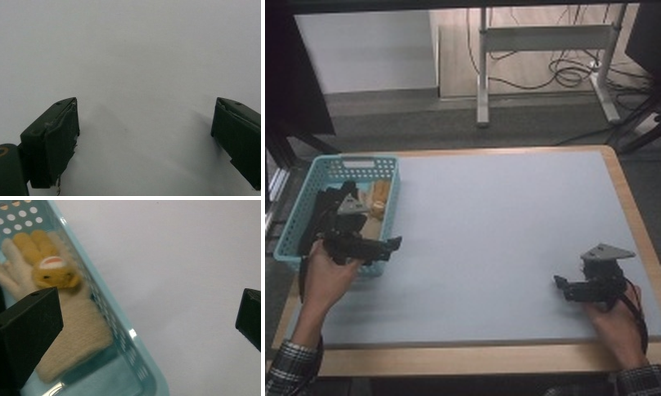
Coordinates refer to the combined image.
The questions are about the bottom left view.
depth from camera for the surface at x=170, y=255
Tell me briefly.
Approximately 25.7cm.
depth from camera for the surface at x=259, y=269
Tell me briefly.
Approximately 24.4cm.
depth from camera for the surface at x=68, y=248
Tell me briefly.
Approximately 20.1cm.
depth from camera for the surface at x=29, y=273
Tell me briefly.
Approximately 18.3cm.
depth from camera for the surface at x=245, y=341
Tell me briefly.
Approximately 19.7cm.
depth from camera for the surface at x=62, y=338
Tell me briefly.
Approximately 15.6cm.
How far into the scene is the surface at x=135, y=255, counting from the camera? Tell me briefly.
25.6cm.
